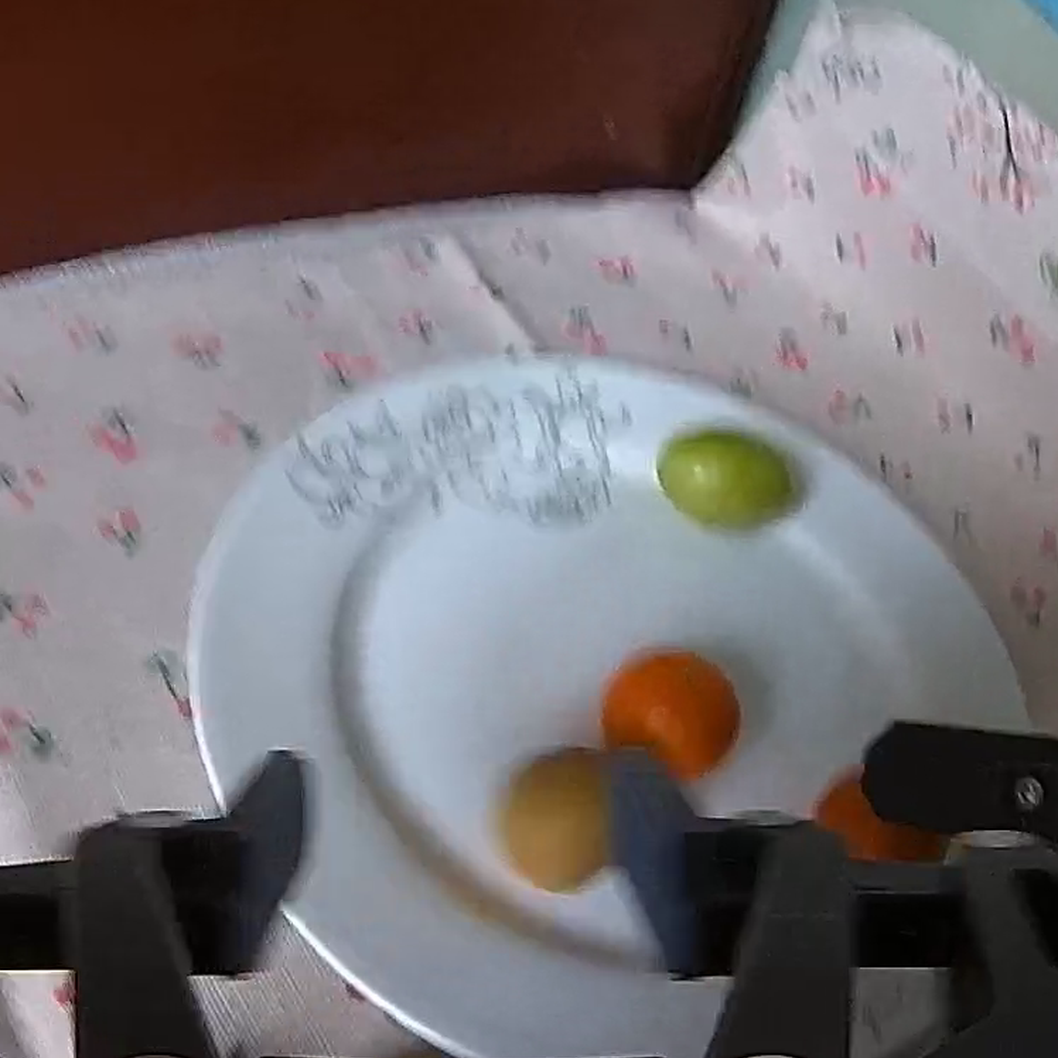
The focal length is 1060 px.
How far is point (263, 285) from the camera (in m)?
0.32
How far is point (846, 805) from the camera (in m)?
0.20
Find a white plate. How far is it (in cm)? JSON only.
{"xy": [429, 586], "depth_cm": 25.2}
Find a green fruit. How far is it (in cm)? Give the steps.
Pixel: (719, 477)
Edges: (726, 430), (726, 528)
Size in the image = 528 - 430 = 98 px
Actual size ~ 2.6 cm
Distance from the camera = focal length * actual size / size in the image = 1060 * 2.6 / 98 = 28.1 cm
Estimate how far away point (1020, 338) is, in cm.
31.7
